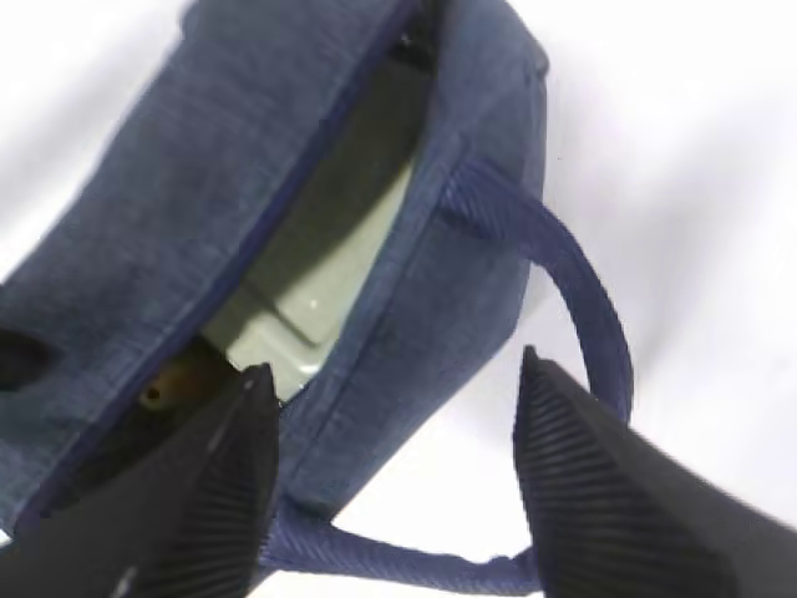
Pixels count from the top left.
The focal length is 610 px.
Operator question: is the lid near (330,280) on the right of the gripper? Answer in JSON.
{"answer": false}
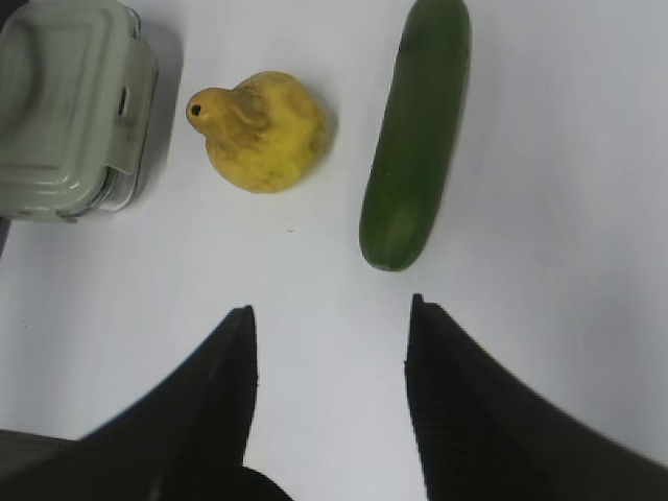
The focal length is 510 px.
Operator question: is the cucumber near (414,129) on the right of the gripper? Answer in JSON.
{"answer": true}
